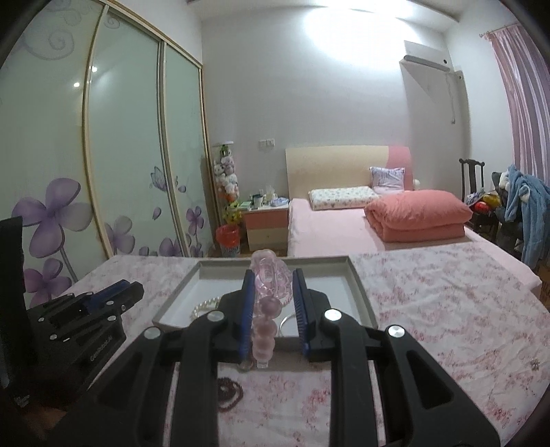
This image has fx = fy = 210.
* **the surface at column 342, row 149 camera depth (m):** 2.08
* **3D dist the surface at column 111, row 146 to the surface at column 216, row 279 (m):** 1.10
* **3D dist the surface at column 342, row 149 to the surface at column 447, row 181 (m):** 1.57
